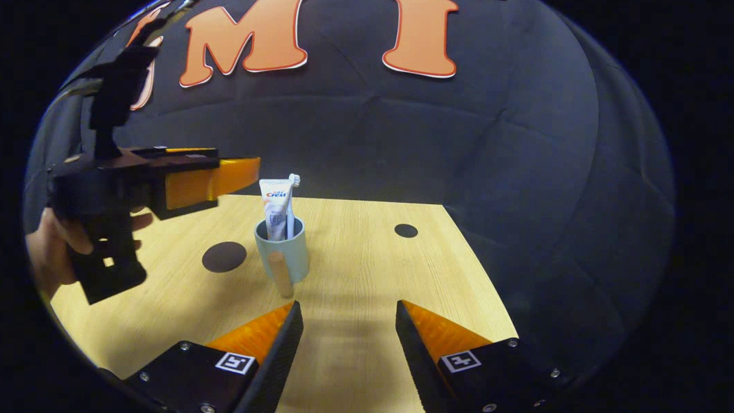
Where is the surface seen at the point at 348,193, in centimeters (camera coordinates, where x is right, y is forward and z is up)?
(-4.7, 56.0, 3.8)

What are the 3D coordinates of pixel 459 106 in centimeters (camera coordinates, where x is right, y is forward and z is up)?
(20.5, 40.4, 24.6)

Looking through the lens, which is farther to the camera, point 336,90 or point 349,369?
point 336,90

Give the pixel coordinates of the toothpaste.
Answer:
[275, 203]

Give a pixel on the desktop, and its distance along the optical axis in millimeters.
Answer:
(384, 282), 329 millimeters

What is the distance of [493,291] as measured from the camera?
311mm

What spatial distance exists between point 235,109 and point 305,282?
442 mm

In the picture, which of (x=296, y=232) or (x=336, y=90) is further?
(x=336, y=90)

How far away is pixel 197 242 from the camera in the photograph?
35.3 centimetres

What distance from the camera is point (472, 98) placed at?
388 mm

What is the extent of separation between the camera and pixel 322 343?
21.7 cm

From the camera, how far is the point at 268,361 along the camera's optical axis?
0.226 ft

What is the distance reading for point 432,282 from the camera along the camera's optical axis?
33.5 centimetres

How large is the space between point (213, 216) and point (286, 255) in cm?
31.8

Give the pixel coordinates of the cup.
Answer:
(283,249)

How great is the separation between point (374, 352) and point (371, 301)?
91mm

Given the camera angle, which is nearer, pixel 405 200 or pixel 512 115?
pixel 512 115

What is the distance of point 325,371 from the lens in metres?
0.180

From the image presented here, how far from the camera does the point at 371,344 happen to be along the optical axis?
8.79 inches

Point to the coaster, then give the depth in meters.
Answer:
[224,256], 0.333 meters

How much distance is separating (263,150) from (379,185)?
300 mm
